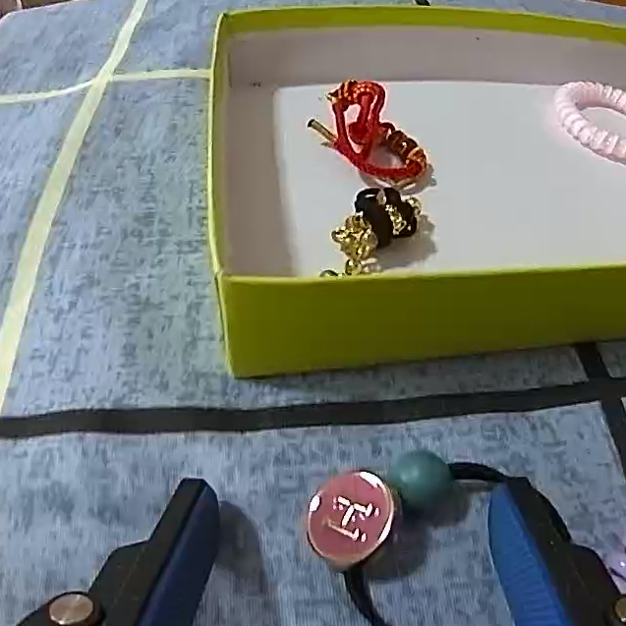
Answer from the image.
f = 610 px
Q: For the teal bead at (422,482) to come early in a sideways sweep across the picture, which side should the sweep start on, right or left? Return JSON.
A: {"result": "right"}
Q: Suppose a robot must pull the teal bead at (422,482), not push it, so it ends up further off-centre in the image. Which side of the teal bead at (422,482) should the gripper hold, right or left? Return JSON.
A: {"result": "right"}
